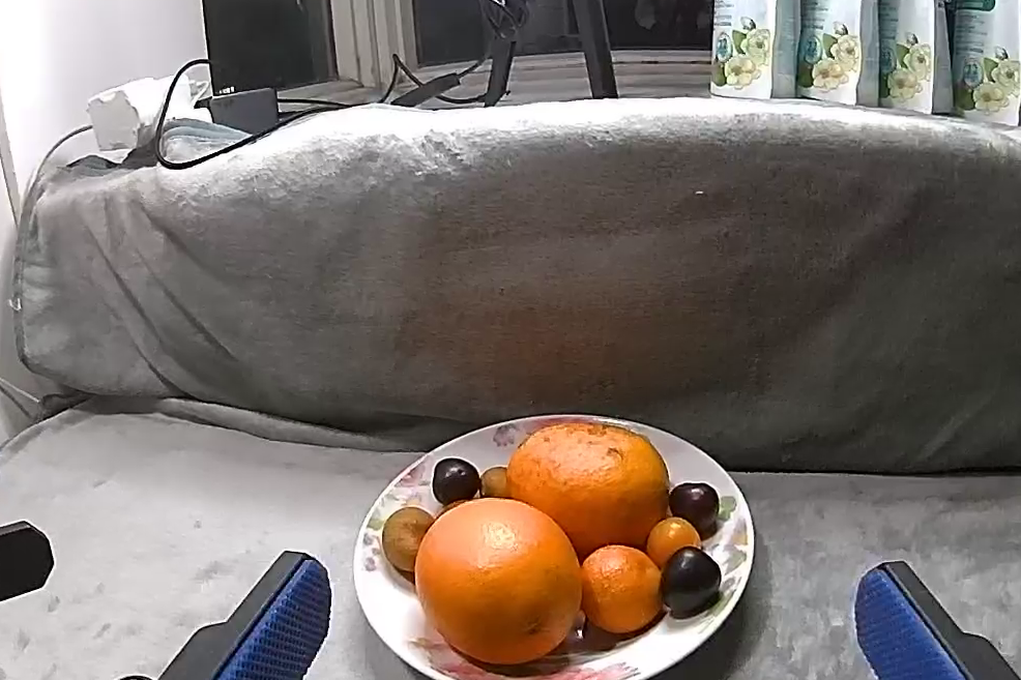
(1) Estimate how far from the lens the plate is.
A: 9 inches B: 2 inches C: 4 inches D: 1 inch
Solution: A: 9 inches
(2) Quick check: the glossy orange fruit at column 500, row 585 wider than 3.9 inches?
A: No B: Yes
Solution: A: No
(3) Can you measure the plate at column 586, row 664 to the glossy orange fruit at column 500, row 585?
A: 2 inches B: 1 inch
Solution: A: 2 inches
